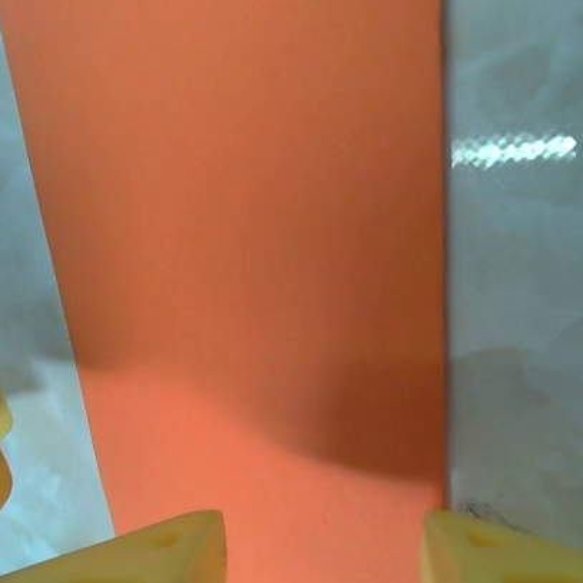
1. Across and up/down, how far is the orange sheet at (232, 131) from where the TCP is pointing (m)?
0.016 meters to the left, 0.060 meters up
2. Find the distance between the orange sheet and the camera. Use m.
around 0.099 meters
